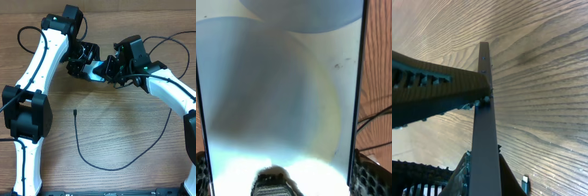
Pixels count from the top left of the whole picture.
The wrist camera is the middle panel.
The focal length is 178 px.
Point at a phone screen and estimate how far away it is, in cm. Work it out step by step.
Position in the image: (277, 81)
Edges: (198, 97), (358, 97)
Size in pixels = 358 - 198 = 160 px
Real size ~ 6.8 cm
Distance from the camera = focal length * real size / size in pixels = 178 * 6.8 / 160 = 7.6 cm
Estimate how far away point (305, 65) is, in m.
0.071
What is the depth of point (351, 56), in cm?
7.0
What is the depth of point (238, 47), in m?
0.068
